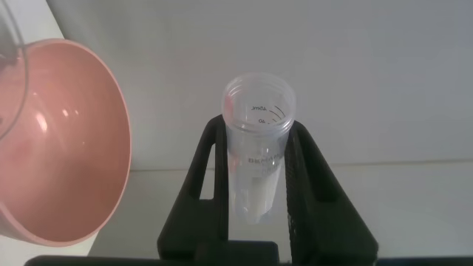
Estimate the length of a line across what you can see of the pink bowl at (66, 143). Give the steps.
True size ~ 14.2 cm
Edges: (65, 40), (65, 245)
Size in pixels = 245 - 40 = 205 px
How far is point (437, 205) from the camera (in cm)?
40.7
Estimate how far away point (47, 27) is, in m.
0.239
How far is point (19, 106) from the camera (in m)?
0.187
